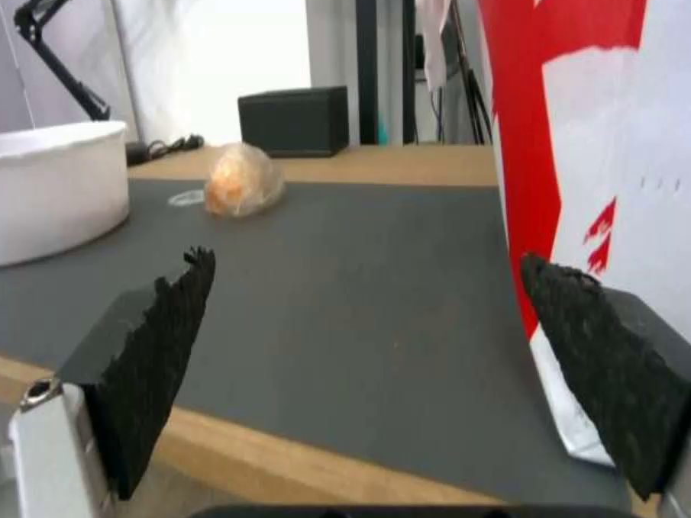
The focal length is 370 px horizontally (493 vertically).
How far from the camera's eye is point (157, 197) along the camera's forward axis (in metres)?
0.60

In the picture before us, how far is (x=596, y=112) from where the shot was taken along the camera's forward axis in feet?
0.51

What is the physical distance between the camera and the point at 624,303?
0.300 feet

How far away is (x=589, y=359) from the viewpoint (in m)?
0.10

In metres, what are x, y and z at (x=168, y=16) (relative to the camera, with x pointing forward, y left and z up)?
(0.915, 0.442, 0.454)

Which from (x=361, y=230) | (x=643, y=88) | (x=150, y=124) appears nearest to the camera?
(x=643, y=88)

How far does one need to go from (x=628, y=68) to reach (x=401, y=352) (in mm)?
167

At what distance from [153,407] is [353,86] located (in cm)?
103.2

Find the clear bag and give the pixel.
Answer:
(237,180)

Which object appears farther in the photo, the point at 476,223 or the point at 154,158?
the point at 154,158

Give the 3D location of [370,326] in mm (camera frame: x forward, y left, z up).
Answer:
(282, -19, -38)

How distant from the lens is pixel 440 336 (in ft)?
0.87

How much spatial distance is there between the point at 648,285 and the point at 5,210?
53.4 cm

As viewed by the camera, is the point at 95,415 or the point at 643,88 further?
the point at 643,88

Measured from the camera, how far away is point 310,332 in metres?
0.28

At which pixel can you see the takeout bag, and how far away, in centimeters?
(604, 140), 15.4 centimeters

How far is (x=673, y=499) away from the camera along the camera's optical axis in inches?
2.96

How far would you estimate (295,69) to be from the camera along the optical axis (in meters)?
0.84

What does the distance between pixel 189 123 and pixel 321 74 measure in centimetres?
37.9
